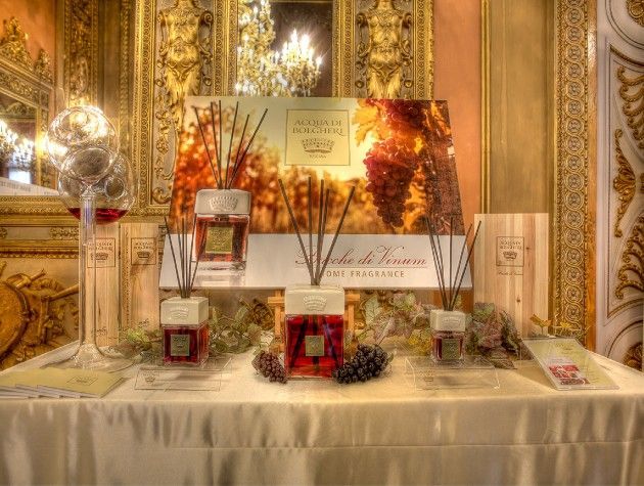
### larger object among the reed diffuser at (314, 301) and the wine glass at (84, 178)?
wine glass

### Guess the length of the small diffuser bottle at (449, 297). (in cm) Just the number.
32

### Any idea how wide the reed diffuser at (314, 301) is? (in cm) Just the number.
12

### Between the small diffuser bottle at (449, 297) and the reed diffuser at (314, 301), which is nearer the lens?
reed diffuser

